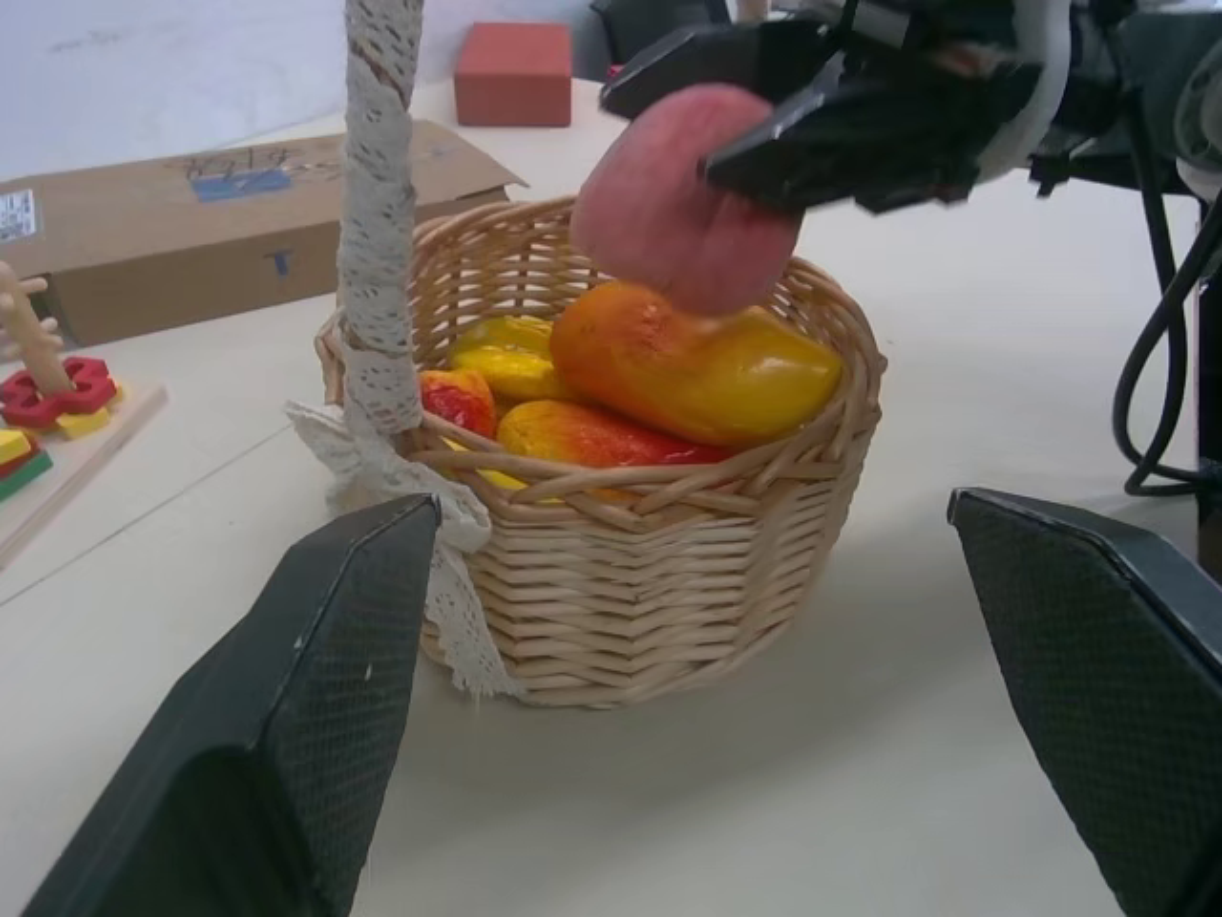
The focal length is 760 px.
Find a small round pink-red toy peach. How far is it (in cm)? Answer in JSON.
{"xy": [680, 201], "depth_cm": 18.8}
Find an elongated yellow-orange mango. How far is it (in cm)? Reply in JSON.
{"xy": [695, 363], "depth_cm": 26.0}
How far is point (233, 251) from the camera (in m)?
0.458
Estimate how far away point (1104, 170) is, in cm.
25.2
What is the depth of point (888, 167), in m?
0.177
